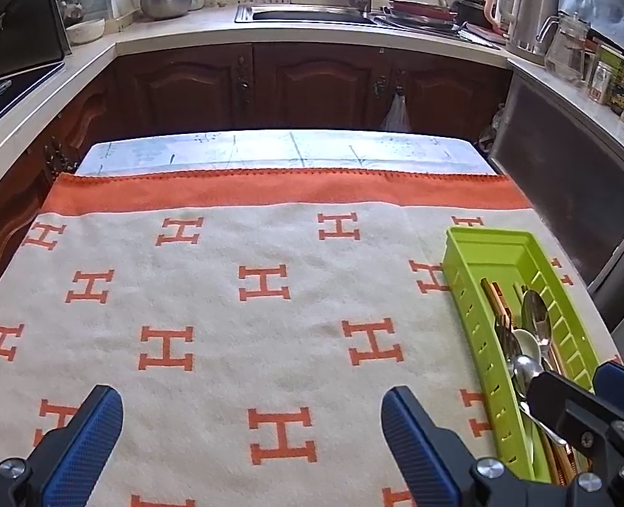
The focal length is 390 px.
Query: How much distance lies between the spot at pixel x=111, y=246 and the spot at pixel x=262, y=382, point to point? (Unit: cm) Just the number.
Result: 22.7
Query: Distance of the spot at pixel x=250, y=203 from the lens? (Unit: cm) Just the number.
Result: 44.3
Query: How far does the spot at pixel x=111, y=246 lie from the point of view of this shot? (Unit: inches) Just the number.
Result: 14.7
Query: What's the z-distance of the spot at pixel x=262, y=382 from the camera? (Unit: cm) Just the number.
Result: 28.3
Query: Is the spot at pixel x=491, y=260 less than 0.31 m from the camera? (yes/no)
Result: no
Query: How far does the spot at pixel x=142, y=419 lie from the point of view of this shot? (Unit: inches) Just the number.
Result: 9.7
